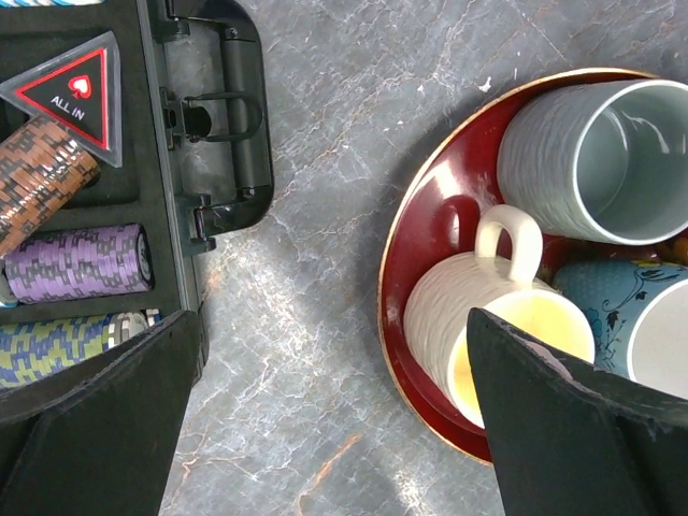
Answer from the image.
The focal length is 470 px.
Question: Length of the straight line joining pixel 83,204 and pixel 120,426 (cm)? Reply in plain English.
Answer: The actual distance between pixel 83,204 and pixel 120,426 is close to 20.9 cm.

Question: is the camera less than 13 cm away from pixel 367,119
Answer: No.

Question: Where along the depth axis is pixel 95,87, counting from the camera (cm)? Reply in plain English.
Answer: From the lens, pixel 95,87 is about 24.7 cm away.

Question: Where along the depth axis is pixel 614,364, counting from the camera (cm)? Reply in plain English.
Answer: From the lens, pixel 614,364 is about 26.7 cm away.

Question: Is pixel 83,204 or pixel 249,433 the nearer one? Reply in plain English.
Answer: Looking at pixel 83,204 and pixel 249,433, the camera sits closer to pixel 83,204.

